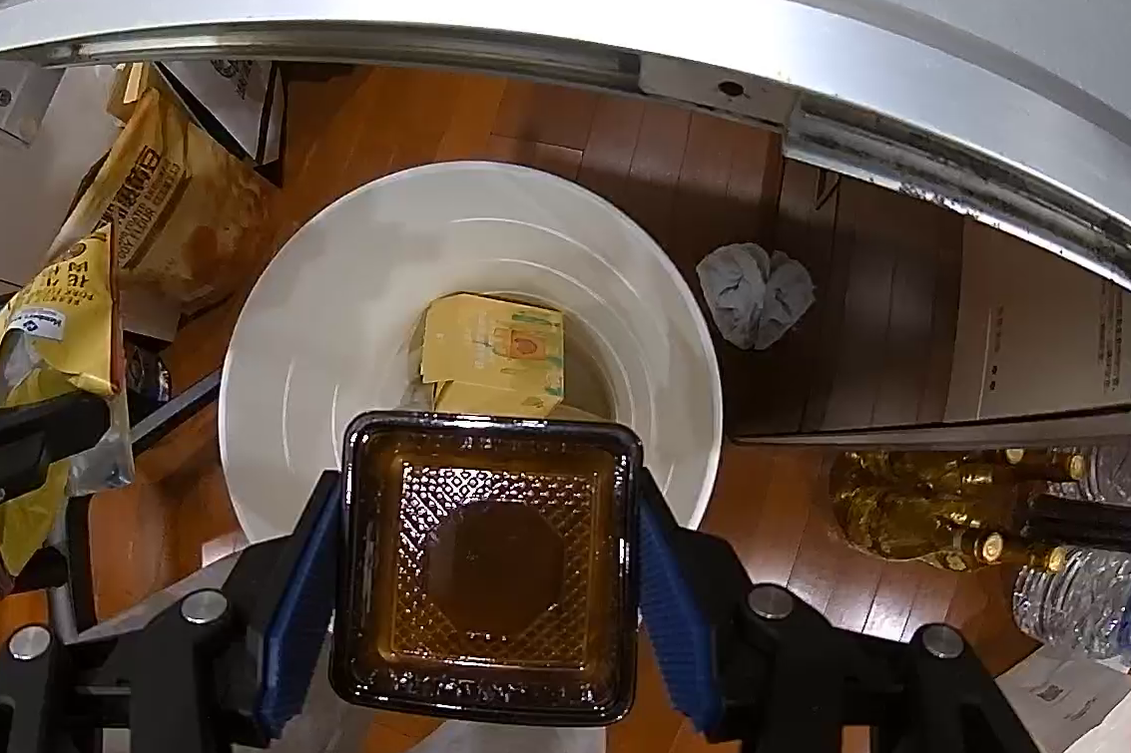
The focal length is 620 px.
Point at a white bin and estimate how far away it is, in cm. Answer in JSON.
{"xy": [317, 388], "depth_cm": 41.0}
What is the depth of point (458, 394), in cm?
44.6
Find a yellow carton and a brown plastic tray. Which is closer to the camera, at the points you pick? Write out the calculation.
Yellow carton: at (493, 353), depth ≈ 44.6 cm
Brown plastic tray: at (482, 566), depth ≈ 10.4 cm
Depths: 10.4 < 44.6
Answer: brown plastic tray
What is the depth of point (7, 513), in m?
0.119
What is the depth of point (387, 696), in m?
0.095
